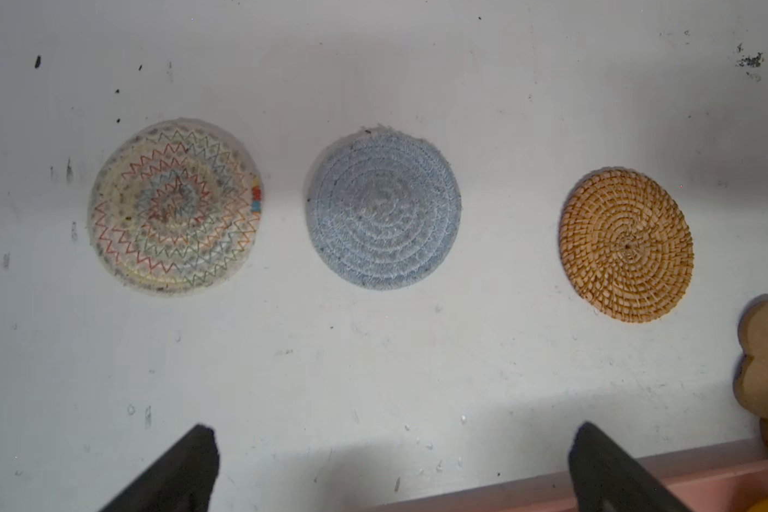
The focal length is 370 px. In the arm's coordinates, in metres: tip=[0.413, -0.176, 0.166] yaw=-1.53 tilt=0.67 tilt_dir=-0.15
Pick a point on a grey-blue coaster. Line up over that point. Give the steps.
Grey-blue coaster: pixel (383, 211)
Spot straight below the gripper: (355, 358)
Gap right in the image ~ 0.017 m
Gap up in the image ~ 0.091 m
Image right, in the arm's axes = (cos(yaw), sin(yaw)) = (cos(-1.53), sin(-1.53)) = (0.041, -0.999)
Image up, in the arm's axes = (-sin(yaw), cos(yaw)) = (0.999, 0.041)
Move = gap right * image right + gap up * image up = 0.017 * (0.041, -0.999) + 0.091 * (0.999, 0.041) = (0.092, -0.013) m
New position = tip + move = (0.413, -0.176) + (0.092, -0.013) = (0.505, -0.189) m
Length of the move = sqrt(0.092**2 + (-0.013)**2) = 0.093 m
Lined up before the move (within 0.02 m)? 0.093 >= 0.02, so no
